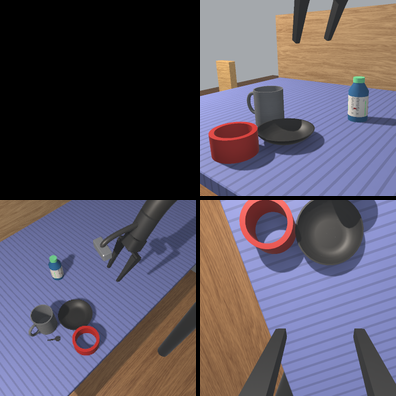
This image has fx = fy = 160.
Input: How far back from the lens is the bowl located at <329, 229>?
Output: 319 millimetres
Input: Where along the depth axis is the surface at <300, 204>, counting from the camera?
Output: 325 millimetres
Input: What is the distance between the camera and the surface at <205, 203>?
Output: 1281 millimetres
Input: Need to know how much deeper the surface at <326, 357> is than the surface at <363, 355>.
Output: 258 millimetres
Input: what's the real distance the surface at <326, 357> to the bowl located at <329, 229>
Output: 281 millimetres
